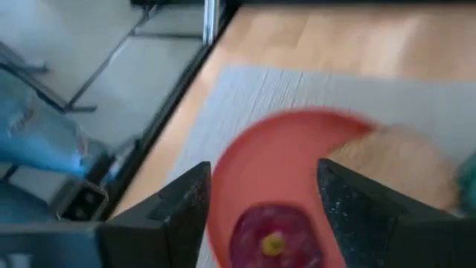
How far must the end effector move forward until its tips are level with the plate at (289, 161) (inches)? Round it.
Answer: 5 in ahead.
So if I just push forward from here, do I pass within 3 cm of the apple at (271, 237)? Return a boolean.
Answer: False
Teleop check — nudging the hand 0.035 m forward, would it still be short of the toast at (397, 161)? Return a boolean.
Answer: True
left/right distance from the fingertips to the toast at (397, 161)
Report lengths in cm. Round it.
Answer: Something like 12 cm to the right.
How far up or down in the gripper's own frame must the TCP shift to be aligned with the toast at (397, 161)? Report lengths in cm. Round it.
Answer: It's 4 cm down.
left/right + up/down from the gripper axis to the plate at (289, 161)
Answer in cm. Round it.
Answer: It's 5 cm to the right and 6 cm down.
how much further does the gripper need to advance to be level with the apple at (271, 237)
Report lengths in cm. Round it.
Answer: Roughly 3 cm.
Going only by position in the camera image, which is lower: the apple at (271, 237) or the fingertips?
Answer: In the camera image, the apple at (271, 237) appears lower than the fingertips.
